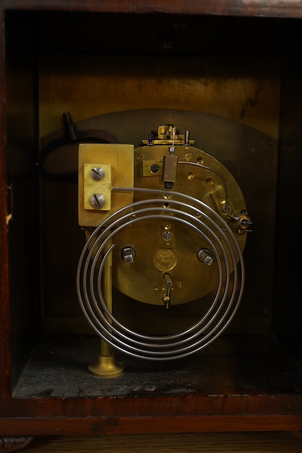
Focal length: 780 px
How far into the scene is the round brass backplate, counting from the camera, in m? Round it.
Answer: Looks like 0.41 m.
What distance is the brass gong base from the camera at, in m? Round it.
Answer: 0.39 m from the camera.
Checking: how far is the coiled gong spiral from my camera right now, in m? Round it.
Answer: It's 0.41 m away.
How far into the scene is the point at (168,275), counting from the camera, in m? Round it.
Answer: I'd say 0.41 m.
